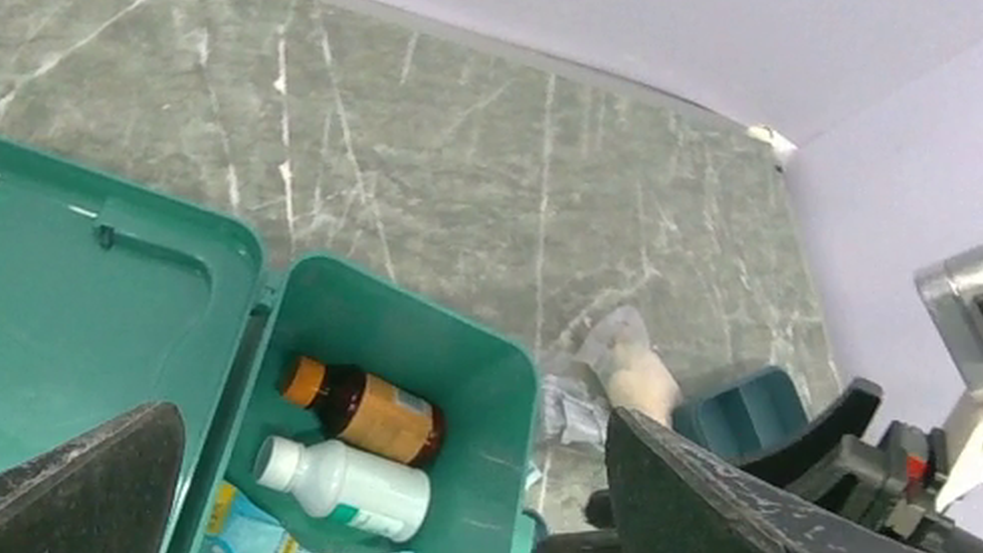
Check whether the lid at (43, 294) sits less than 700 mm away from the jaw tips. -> yes
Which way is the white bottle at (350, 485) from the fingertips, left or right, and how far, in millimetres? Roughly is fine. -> 43 to the left
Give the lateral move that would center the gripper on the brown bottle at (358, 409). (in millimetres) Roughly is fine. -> 41 to the left
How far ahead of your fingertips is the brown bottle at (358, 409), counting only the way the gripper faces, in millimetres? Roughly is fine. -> 183
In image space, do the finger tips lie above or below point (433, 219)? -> below
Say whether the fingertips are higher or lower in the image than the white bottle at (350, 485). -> higher
